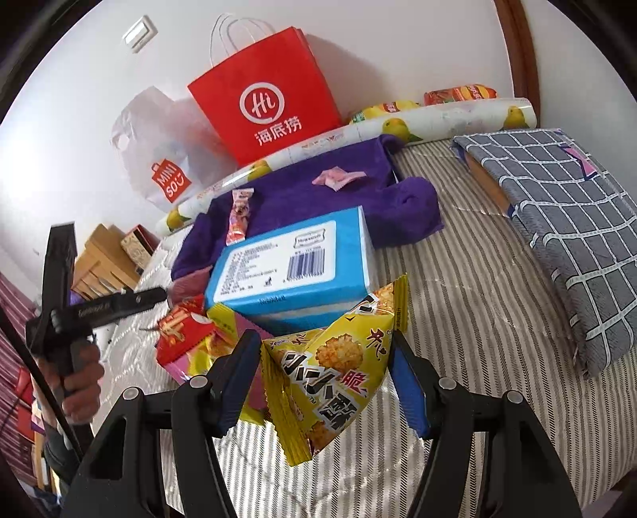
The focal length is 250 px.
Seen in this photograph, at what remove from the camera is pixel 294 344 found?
0.10 m

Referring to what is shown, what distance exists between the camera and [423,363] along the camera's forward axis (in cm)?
8.1

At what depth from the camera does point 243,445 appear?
161 millimetres

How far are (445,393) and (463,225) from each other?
0.21 metres

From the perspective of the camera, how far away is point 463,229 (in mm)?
220

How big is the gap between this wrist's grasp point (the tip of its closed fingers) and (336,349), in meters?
0.04

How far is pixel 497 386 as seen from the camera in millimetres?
124

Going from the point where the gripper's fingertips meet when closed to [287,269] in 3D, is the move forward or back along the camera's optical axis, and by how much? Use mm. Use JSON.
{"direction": "forward", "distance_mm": 57}

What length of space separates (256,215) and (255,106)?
0.679 feet

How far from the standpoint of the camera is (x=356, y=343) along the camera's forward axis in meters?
0.09

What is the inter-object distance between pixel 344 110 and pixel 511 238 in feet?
1.45

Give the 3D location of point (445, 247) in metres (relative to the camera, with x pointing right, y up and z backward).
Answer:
(0.117, 0.022, -0.215)

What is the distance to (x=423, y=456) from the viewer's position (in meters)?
0.12

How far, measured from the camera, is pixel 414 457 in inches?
4.69

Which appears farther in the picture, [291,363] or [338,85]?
[338,85]

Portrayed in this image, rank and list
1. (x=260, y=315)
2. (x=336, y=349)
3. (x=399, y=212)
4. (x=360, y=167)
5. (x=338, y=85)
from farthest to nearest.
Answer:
(x=338, y=85), (x=360, y=167), (x=399, y=212), (x=260, y=315), (x=336, y=349)

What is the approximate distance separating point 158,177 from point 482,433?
2.173 feet

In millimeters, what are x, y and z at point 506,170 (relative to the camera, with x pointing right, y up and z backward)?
(196, 108, -192)

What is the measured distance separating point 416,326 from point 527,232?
0.15 metres

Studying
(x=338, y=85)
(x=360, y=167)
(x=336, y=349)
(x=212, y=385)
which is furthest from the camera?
(x=338, y=85)

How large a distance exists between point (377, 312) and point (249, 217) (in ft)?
1.08

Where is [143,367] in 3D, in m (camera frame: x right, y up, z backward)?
(-0.264, -0.141, -0.267)

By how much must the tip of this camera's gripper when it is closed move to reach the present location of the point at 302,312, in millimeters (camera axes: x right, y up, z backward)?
(-17, 5, -54)

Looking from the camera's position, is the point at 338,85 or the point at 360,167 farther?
the point at 338,85

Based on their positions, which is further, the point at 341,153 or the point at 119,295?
the point at 341,153

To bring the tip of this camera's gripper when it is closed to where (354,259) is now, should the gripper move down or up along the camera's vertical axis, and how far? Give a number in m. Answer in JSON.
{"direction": "up", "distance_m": 0.045}

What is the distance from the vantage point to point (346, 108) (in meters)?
0.45
